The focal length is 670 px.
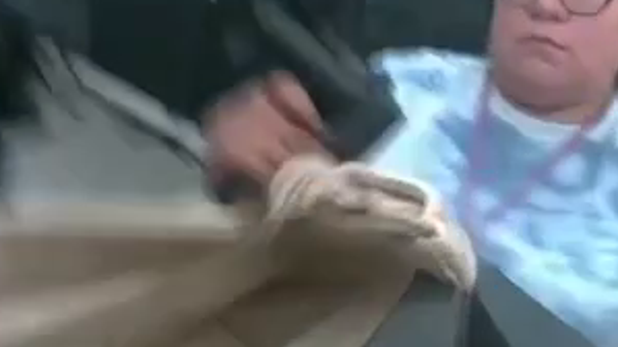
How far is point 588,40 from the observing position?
66.9 cm

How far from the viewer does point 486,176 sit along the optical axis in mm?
708

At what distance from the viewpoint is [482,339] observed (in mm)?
86

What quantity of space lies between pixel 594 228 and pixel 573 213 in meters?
0.026

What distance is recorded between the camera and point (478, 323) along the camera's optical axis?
0.288ft

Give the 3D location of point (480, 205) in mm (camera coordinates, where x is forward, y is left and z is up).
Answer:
(697, -184, -34)

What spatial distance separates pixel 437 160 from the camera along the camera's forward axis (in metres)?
0.727

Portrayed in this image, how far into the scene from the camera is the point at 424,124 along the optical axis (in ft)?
2.447

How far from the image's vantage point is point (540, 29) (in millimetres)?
674

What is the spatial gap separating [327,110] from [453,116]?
23.4 cm

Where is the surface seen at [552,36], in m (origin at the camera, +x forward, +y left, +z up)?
(0.671, -0.254, 0.144)

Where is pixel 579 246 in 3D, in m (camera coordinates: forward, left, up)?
(0.651, -0.276, -0.075)

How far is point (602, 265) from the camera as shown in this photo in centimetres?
63.8

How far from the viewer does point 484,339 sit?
0.086 meters
